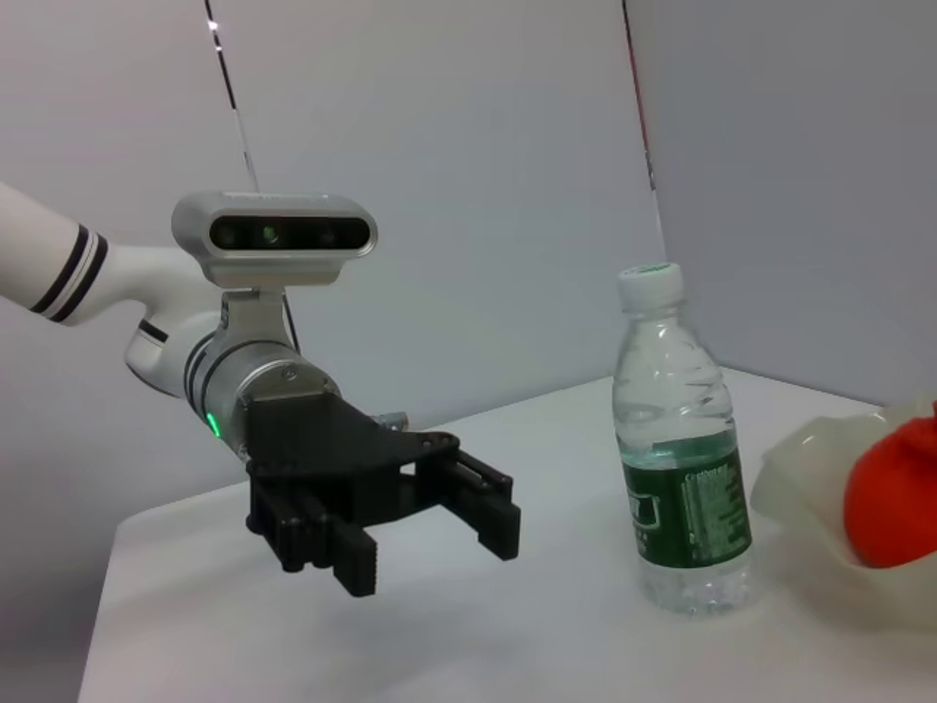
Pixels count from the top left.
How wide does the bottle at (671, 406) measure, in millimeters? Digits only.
57
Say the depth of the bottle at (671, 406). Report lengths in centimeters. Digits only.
43.0
